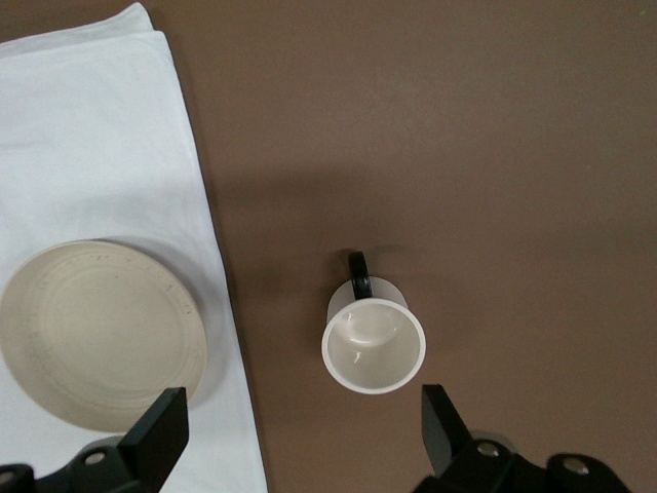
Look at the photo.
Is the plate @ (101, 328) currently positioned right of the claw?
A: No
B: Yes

A: No

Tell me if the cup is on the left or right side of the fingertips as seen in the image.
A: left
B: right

B: right

